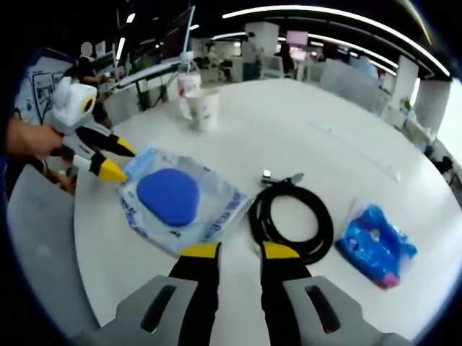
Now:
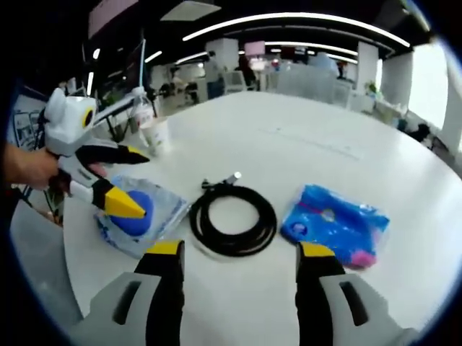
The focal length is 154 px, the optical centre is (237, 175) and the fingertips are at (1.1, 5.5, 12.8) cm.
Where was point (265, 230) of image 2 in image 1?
[324, 241]
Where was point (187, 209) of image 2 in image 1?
[248, 205]
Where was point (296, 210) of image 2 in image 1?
[352, 225]
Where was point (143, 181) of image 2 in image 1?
[185, 159]
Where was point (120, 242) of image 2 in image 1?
[153, 232]
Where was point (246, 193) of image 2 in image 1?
[307, 196]
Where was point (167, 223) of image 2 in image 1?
[223, 220]
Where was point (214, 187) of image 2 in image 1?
[275, 184]
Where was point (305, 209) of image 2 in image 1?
[360, 225]
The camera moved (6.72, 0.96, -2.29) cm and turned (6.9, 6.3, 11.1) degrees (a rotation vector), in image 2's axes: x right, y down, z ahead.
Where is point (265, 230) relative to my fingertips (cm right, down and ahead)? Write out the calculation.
Match in image 1: (324, 241)
Lens distortion: too large to triangulate
Depth: about 17.1 cm
Right of the camera: about 3.3 cm
Down from the camera: about 6.5 cm
Offset = (right, down, depth) - fingertips = (3.3, 6.5, 17.1) - (1.1, 5.5, 12.8) = (2.2, 1.0, 4.3) cm
Would closing now pinch that exact spot? no
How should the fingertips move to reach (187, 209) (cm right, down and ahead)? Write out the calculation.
Match in image 1: (248, 205)
Lens distortion: small
Corrected for the turn = (248, 205) rotated by (-6.9, -6.3, -11.1) degrees = (239, 223)
Shift in x = 239 - 187 = 52 px
Pixels from centre = 239 - 237 = 2 px
Depth = (focal length * move right - pixels from centre * move ahead) / shift = (154 * 6.72 - 2 * (-2.29)) / 52 = (1034.88 - (-4.58)) / 52 = 1039.46 / 52 = 20.0 cm
Right of the camera: about -7.0 cm
Down from the camera: about 4.6 cm
Offset = (right, down, depth) - fingertips = (-7.0, 4.6, 20.0) - (1.1, 5.5, 12.8) = (-8.1, -0.9, 7.2) cm
Would closing now pinch that exact spot? no
